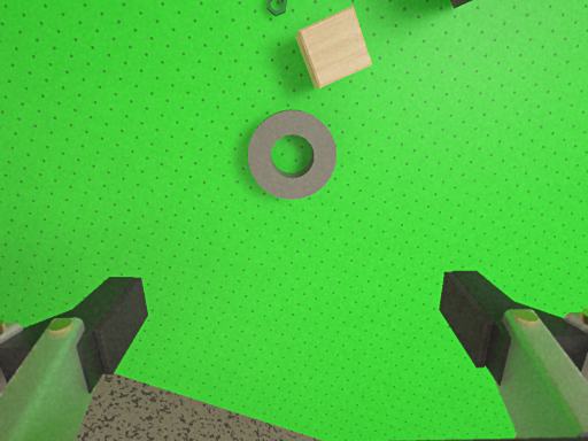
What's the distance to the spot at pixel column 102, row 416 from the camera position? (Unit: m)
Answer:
0.484 metres
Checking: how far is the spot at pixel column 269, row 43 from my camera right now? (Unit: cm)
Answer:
26.4 centimetres
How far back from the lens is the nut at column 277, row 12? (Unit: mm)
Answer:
252 millimetres
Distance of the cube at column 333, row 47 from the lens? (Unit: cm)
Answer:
23.4 centimetres
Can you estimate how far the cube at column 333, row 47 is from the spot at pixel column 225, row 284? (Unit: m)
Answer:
0.206 metres
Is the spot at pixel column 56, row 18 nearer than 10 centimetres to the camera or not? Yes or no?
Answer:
no
